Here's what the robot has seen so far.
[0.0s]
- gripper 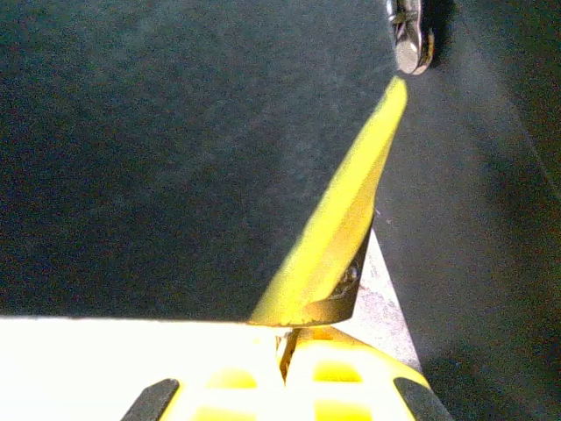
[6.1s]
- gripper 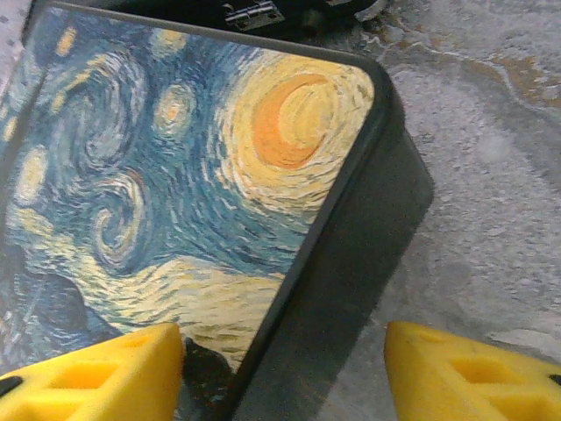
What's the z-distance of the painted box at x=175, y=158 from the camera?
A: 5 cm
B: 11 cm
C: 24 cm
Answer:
B
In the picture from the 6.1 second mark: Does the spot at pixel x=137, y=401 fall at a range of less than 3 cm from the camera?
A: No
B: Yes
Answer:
A
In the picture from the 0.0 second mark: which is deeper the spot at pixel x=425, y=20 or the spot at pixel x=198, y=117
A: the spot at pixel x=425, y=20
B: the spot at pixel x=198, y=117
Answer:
A
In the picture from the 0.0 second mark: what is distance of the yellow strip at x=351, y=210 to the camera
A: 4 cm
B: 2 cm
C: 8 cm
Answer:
A
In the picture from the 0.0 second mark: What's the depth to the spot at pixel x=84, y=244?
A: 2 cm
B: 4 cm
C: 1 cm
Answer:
A
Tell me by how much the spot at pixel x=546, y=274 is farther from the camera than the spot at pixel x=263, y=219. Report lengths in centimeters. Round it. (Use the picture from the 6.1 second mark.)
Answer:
3 cm
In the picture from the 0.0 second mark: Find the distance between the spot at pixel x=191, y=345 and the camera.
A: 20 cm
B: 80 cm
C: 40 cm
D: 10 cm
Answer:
D
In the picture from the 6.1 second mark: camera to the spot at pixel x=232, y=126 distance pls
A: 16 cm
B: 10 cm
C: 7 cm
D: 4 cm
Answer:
B
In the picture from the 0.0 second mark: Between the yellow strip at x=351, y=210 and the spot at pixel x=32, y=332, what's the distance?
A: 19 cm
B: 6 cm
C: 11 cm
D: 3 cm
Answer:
C
